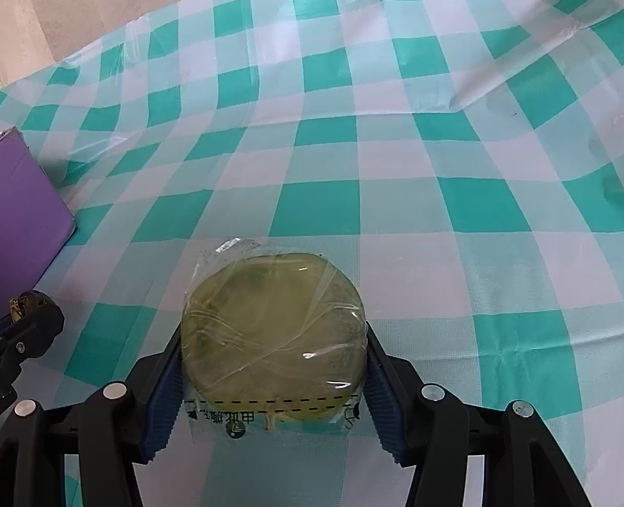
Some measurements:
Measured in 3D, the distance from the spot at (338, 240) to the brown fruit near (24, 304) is 7.5 inches.
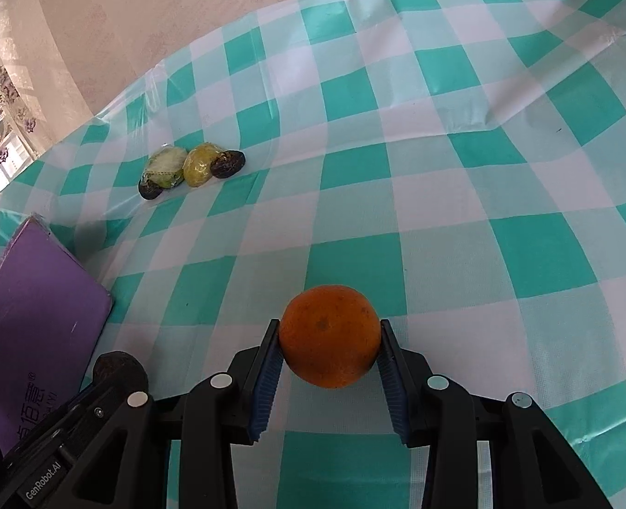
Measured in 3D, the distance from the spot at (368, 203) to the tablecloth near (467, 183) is 2.8 inches.
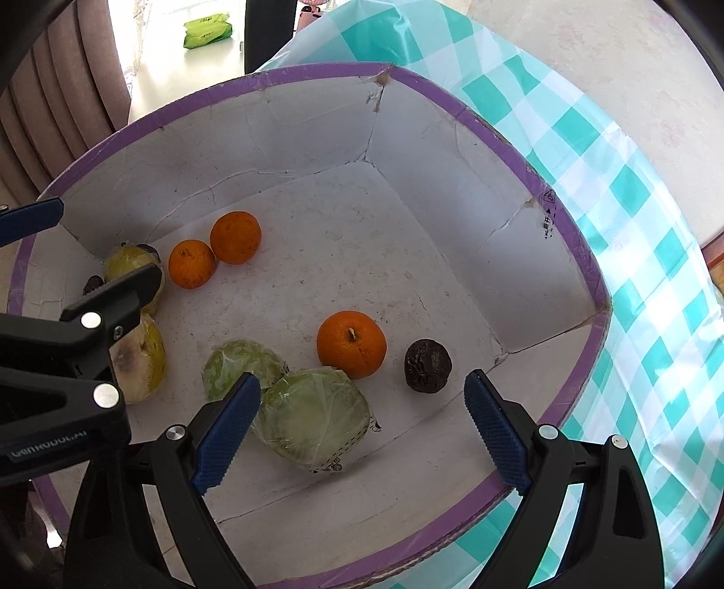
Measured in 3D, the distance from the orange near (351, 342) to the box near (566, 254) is 5.7 inches.
